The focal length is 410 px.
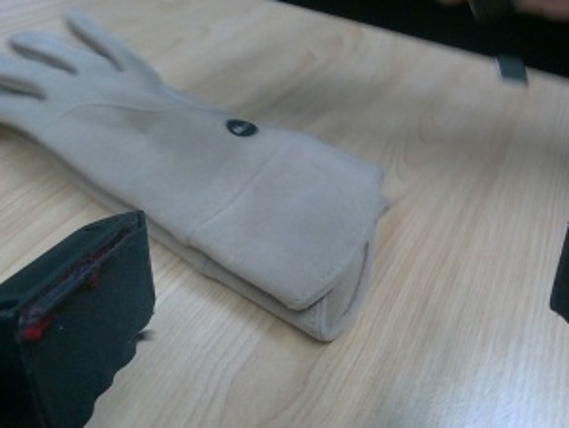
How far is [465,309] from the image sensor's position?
0.536 ft

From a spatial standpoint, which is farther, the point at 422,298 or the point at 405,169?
the point at 405,169

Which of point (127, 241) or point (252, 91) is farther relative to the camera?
point (252, 91)

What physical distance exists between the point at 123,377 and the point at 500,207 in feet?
0.625

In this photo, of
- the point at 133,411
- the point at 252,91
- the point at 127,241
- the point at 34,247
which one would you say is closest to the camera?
the point at 127,241

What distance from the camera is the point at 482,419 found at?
0.434 feet

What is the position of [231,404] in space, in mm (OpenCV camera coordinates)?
(-17, 62, 136)

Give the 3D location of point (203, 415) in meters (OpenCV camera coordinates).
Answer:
(-0.026, 0.065, 0.133)

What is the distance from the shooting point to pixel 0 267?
0.571ft

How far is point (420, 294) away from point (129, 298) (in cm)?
12.4

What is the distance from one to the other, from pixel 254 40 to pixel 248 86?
82 mm

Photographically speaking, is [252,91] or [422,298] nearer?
[422,298]

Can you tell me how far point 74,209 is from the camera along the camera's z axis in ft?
0.658

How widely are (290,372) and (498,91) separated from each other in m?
0.273

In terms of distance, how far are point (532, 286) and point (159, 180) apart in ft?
0.565

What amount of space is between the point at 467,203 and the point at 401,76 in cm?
14.7

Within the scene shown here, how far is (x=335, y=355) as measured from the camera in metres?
0.149

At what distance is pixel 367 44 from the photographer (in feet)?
1.186

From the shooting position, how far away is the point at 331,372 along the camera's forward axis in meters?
0.144

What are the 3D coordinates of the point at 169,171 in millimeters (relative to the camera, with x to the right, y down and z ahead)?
(-52, -19, 191)

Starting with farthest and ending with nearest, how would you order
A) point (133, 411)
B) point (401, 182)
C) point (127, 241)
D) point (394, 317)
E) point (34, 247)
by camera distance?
point (401, 182)
point (34, 247)
point (394, 317)
point (133, 411)
point (127, 241)

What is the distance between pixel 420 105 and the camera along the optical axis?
286mm

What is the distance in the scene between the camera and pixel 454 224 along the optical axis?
200mm
